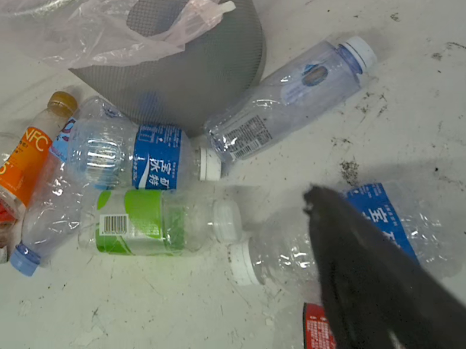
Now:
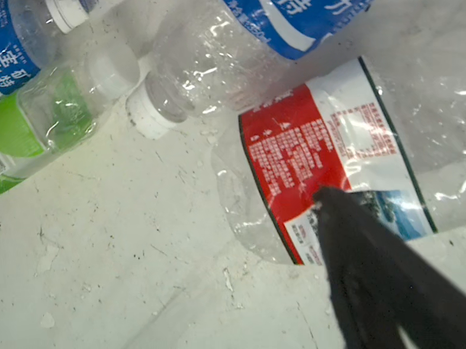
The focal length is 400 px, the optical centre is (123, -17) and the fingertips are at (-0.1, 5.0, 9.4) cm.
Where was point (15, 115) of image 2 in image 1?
[154, 203]
